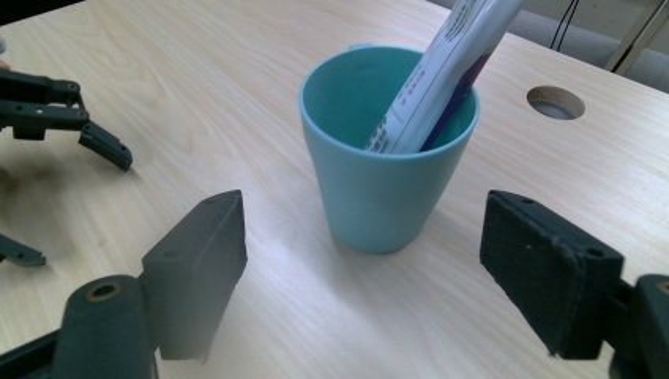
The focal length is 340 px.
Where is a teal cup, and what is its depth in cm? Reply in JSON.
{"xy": [382, 188], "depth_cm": 15.8}
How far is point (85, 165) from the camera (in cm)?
28.1
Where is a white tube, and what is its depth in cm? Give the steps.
Location: (437, 84)
Endpoints: (421, 60), (468, 90)
Apparent size = sqrt((468 - 421)**2 + (90 - 60)**2) = 56 px
Physical size ~ 2.6 cm
Depth = focal length * physical size / apparent size = 340 * 2.6 / 56 = 15.8 cm
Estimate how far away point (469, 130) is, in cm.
14.9
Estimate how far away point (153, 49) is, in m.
0.392
